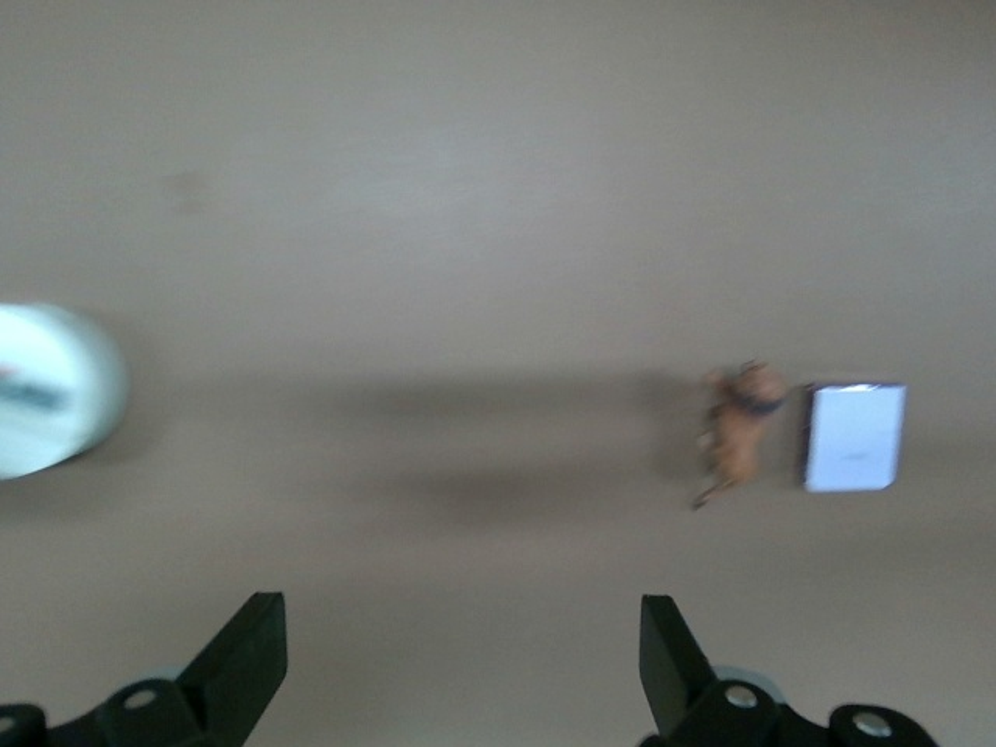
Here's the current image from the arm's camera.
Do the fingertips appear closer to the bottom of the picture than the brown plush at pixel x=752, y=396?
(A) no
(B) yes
(B)
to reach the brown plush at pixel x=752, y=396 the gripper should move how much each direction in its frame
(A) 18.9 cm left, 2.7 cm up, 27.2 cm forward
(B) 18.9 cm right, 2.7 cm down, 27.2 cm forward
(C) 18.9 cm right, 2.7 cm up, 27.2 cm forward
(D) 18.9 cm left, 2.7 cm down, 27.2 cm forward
(C)
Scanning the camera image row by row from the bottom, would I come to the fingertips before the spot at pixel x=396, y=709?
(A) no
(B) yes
(A)
